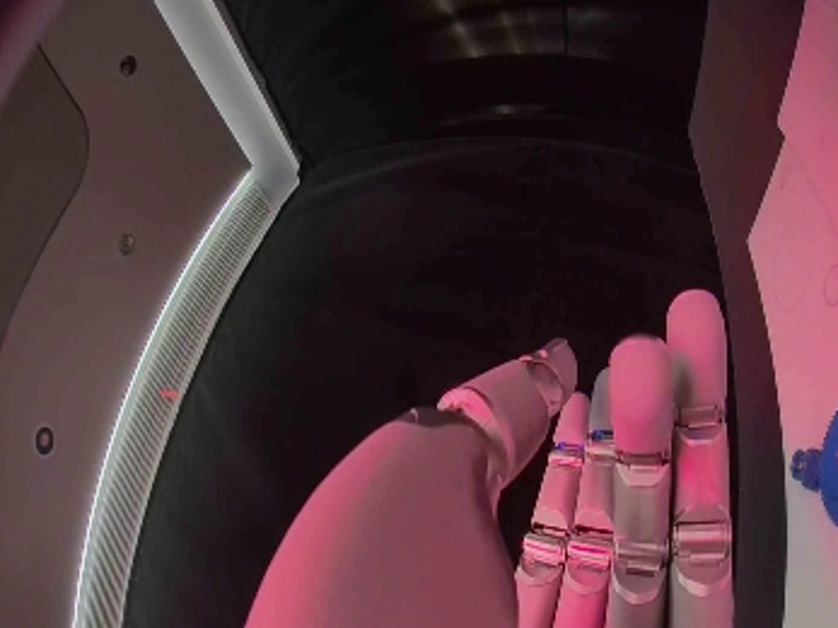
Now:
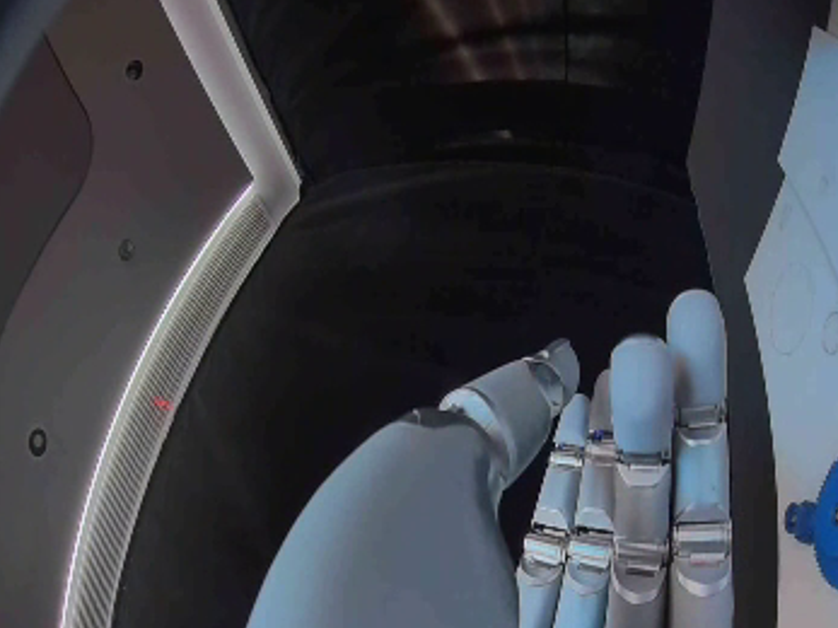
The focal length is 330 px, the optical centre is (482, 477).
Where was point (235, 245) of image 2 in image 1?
[235, 233]
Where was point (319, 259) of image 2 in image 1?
[321, 242]
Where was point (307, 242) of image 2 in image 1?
[308, 226]
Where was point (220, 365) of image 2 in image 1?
[225, 353]
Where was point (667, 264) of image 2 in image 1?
[670, 231]
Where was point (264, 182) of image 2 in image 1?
[262, 168]
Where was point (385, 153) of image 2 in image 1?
[383, 133]
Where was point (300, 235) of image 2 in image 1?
[300, 219]
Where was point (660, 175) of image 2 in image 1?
[661, 145]
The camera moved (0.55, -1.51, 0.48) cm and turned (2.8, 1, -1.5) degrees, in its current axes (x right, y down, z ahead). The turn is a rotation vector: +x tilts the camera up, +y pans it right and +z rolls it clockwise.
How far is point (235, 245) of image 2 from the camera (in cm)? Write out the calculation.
In image 1: (235, 233)
Lens distortion: too large to triangulate
Estimated depth: about 101.1 cm
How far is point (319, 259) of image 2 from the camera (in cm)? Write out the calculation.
In image 1: (321, 242)
Lens distortion: too large to triangulate
Estimated depth: about 94.2 cm
